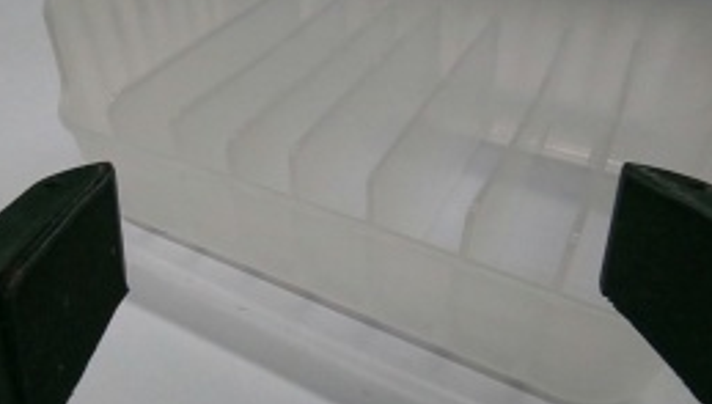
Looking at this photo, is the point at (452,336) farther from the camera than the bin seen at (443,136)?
No.
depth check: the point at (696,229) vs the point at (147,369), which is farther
The point at (147,369).
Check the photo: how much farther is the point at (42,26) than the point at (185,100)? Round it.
~0.16 m.
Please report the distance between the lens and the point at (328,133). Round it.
~0.19 m.
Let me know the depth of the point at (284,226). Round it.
~0.19 m.
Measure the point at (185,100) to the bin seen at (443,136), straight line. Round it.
~0.10 m.
